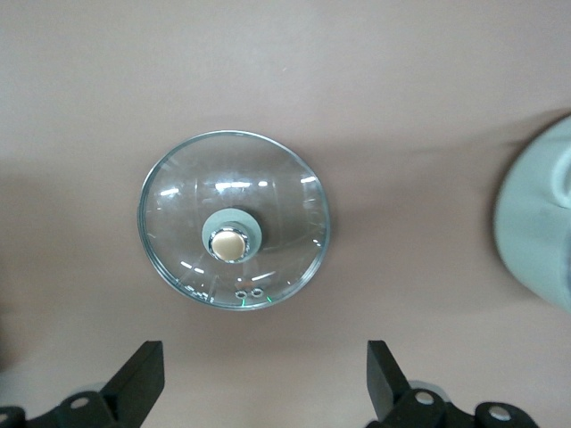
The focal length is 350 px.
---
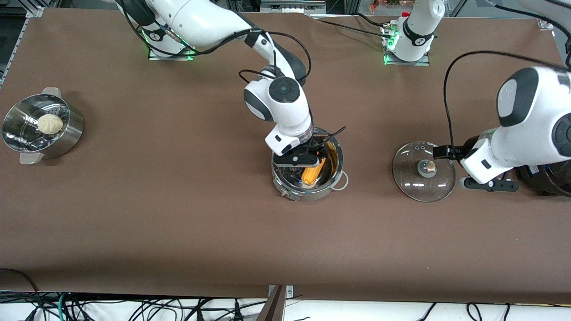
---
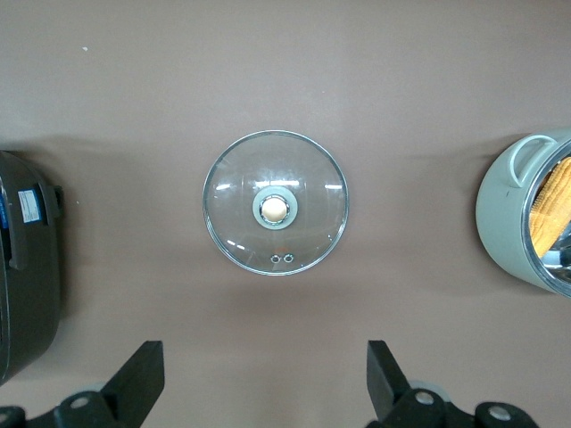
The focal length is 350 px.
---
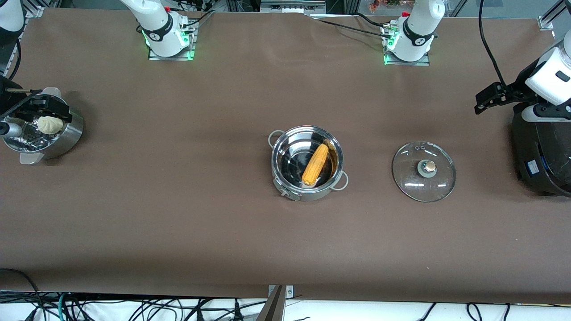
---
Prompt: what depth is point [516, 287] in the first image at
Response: Roughly 47.3 cm.

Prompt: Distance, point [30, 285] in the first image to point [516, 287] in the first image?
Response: Roughly 66.2 cm.

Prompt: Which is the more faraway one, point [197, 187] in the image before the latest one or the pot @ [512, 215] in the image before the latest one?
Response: Point [197, 187] in the image before the latest one.

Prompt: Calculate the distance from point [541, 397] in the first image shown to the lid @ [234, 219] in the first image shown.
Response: Roughly 55.2 cm.

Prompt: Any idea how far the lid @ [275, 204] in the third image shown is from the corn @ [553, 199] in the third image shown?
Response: Roughly 40.4 cm.

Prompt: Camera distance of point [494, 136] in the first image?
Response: Roughly 40.8 cm.

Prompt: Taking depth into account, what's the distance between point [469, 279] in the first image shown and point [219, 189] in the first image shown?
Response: Roughly 35.4 cm.

